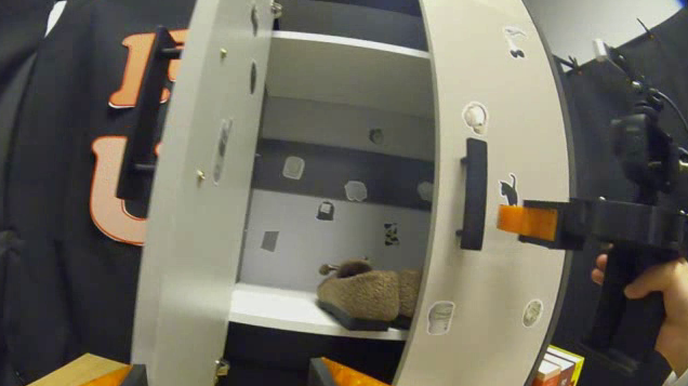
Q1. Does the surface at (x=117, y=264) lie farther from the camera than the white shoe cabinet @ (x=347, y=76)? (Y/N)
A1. Y

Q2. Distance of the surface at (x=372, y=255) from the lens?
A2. Maybe 75.9 cm.

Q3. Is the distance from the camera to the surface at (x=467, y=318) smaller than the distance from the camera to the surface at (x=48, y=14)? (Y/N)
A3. Y

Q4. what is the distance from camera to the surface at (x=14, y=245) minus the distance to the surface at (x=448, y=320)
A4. 21.0 cm more distance.

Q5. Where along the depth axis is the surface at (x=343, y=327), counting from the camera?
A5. The surface at (x=343, y=327) sits about 46.9 cm away.

